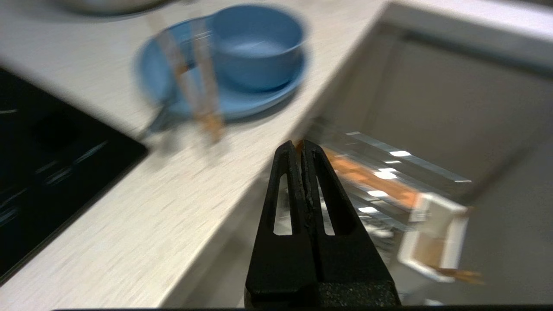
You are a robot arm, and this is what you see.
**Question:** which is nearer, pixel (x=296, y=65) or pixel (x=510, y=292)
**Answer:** pixel (x=296, y=65)

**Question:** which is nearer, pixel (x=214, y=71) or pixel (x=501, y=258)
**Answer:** pixel (x=214, y=71)

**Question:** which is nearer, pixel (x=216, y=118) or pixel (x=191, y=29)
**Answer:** pixel (x=216, y=118)

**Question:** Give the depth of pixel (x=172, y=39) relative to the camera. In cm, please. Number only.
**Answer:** 31.1

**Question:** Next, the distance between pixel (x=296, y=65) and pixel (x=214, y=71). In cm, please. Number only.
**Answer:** 9.0

